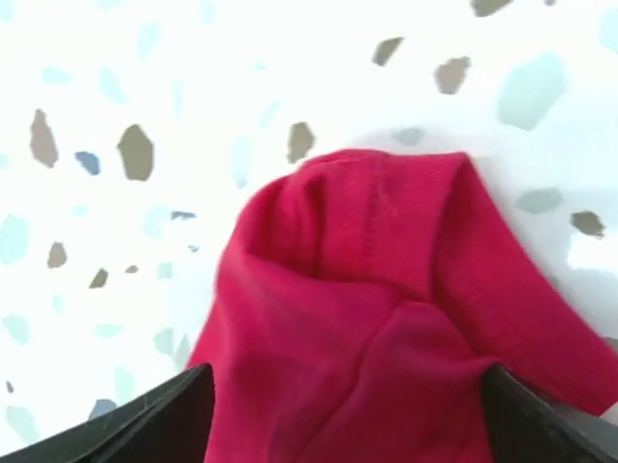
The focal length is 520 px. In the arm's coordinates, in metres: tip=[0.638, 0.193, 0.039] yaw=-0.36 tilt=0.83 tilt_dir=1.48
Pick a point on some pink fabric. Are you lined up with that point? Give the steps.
Pink fabric: at (377, 281)
Going straight down, the gripper lands at: (346, 372)
Gap right in the image ≈ 0.009 m
Gap up in the image ≈ 0.026 m
Image right, in the arm's axes = (cos(yaw), sin(yaw)) = (cos(-0.36), sin(-0.36)) = (0.936, -0.352)
Image up, in the arm's axes = (-sin(yaw), cos(yaw)) = (0.352, 0.936)
Move = gap right * image right + gap up * image up = 0.009 * (0.936, -0.352) + 0.026 * (0.352, 0.936) = (0.018, 0.021) m
New position = tip + move = (0.638, 0.193) + (0.018, 0.021) = (0.656, 0.214) m
Length of the move = sqrt(0.018^2 + 0.021^2) = 0.028 m
Lined up (within 0.02 m)? 0.028 >= 0.02, so no
